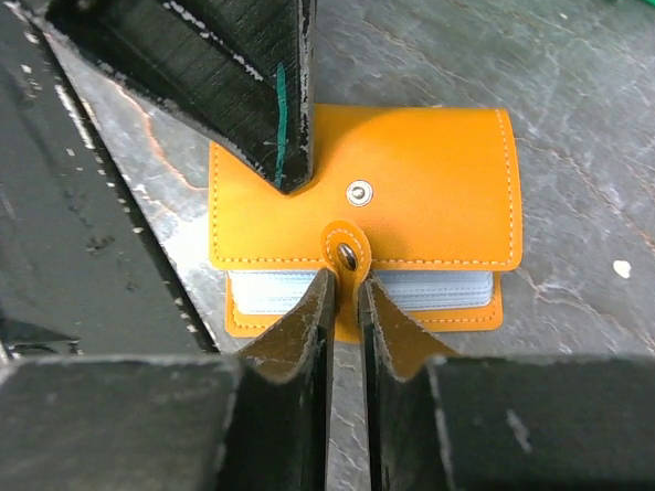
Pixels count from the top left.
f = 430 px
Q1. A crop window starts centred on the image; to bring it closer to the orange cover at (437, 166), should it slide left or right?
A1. right

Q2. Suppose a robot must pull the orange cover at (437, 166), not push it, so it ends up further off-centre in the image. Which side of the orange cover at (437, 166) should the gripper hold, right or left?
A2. right

